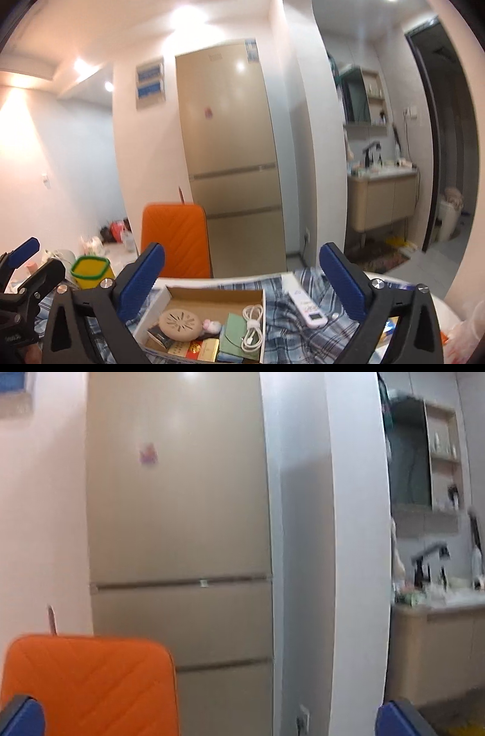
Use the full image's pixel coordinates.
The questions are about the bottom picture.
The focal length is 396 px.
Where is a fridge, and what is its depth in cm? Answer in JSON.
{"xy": [177, 554], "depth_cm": 109.2}
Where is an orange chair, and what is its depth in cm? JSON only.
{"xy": [97, 715], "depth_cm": 65.6}
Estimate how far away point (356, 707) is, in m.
1.344
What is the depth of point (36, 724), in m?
0.106
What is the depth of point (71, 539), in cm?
152.6
